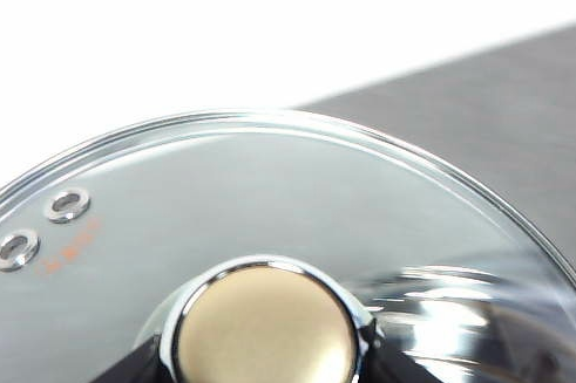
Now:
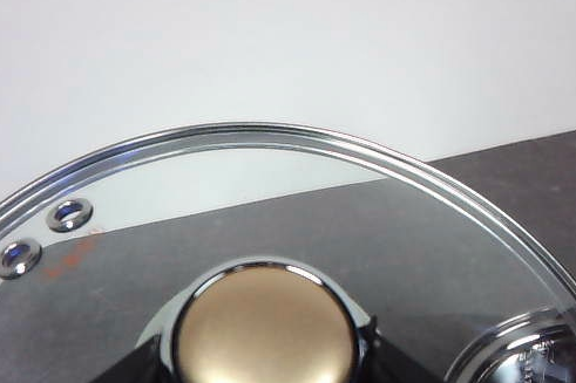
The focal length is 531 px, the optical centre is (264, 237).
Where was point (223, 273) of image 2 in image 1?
moved
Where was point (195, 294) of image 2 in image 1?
moved
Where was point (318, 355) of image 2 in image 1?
moved
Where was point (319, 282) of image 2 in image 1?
moved
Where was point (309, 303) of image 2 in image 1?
moved
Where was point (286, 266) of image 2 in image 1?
moved
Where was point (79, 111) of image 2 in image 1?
out of view
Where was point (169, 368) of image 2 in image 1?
on the gripper
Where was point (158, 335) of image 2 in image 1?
on the gripper
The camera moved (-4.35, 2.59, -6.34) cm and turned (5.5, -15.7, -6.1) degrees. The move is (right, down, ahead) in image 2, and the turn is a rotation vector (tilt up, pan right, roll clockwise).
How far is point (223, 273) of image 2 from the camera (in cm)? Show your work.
In image 1: it moved, so can't triangulate
Depth by eye ≈ 11.9 cm
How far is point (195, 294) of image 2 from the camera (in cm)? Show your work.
In image 1: it moved, so can't triangulate
Depth by eye ≈ 11.6 cm
